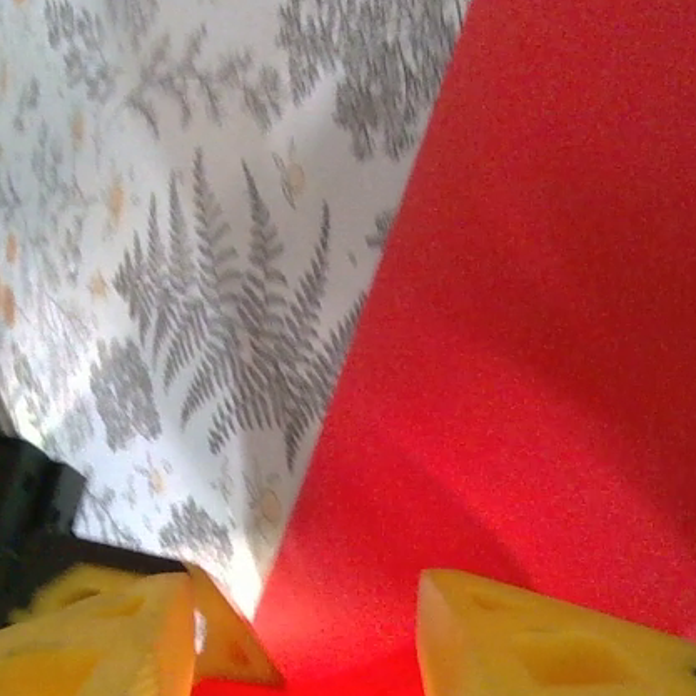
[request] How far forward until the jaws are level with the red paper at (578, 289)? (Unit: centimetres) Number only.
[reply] 4.5
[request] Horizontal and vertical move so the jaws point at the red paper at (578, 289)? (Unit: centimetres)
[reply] 5.1 to the right, 3.2 up
